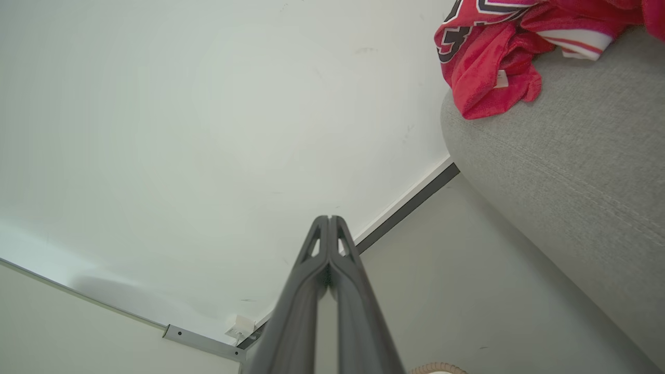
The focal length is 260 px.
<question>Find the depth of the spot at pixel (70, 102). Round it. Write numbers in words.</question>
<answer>fifty-six centimetres</answer>
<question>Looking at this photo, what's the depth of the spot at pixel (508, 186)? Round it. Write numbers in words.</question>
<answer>twenty-eight centimetres</answer>
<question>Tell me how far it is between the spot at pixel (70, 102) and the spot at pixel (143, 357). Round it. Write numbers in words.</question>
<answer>seventy-four centimetres</answer>
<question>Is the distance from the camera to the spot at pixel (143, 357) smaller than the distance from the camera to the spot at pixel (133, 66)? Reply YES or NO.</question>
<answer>NO</answer>
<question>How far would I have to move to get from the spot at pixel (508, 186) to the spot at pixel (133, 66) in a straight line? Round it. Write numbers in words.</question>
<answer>seventy-four centimetres</answer>
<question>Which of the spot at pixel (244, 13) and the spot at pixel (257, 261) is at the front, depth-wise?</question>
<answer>the spot at pixel (244, 13)</answer>
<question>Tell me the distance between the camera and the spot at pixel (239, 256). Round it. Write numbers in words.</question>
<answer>eighty-six centimetres</answer>
